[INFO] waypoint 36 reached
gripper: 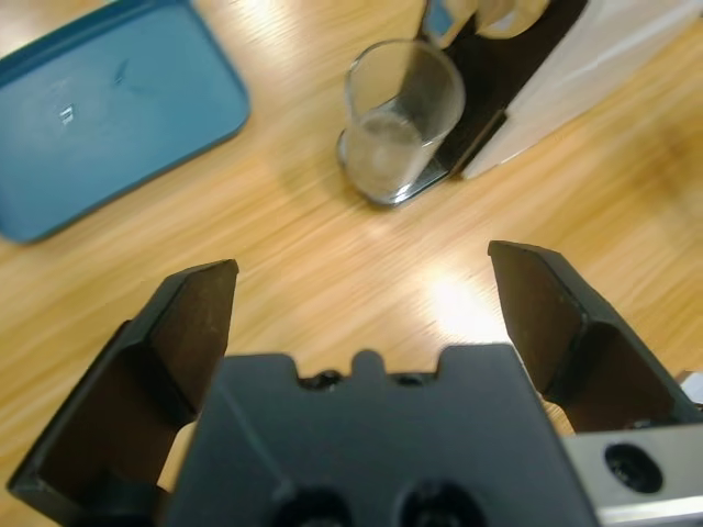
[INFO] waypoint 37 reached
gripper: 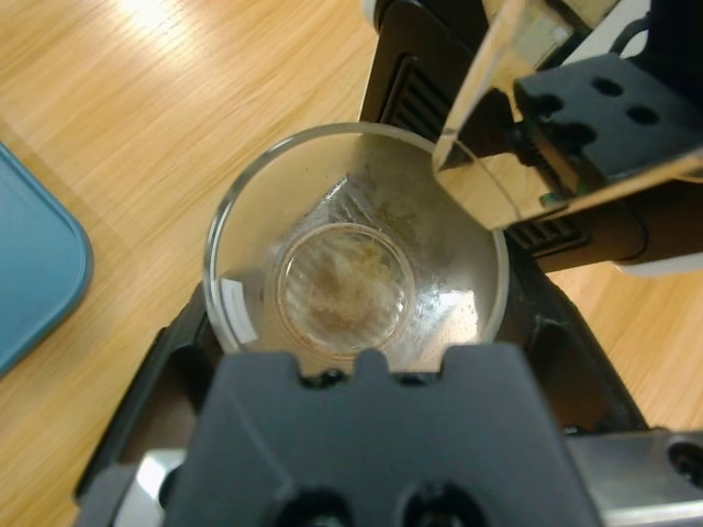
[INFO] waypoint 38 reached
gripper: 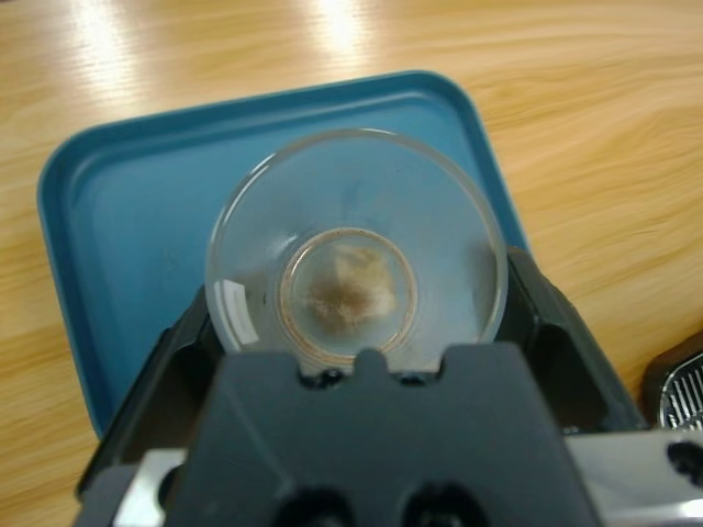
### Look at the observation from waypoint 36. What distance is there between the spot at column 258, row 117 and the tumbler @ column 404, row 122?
13.3 centimetres

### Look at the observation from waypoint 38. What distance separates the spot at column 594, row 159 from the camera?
23.0 centimetres

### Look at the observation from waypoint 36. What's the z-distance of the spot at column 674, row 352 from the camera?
31.1 centimetres

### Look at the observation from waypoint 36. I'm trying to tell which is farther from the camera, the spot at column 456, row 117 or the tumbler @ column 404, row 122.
the tumbler @ column 404, row 122

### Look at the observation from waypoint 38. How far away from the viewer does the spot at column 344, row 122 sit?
19.5 centimetres

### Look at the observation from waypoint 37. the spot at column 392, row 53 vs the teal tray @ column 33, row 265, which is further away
the teal tray @ column 33, row 265

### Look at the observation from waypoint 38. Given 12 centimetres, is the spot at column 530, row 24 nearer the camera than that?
no

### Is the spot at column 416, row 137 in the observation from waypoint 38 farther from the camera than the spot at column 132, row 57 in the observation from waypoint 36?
no

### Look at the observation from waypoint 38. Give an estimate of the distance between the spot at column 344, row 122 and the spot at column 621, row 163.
20.4 centimetres

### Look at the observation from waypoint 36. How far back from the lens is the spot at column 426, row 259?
29.8 centimetres

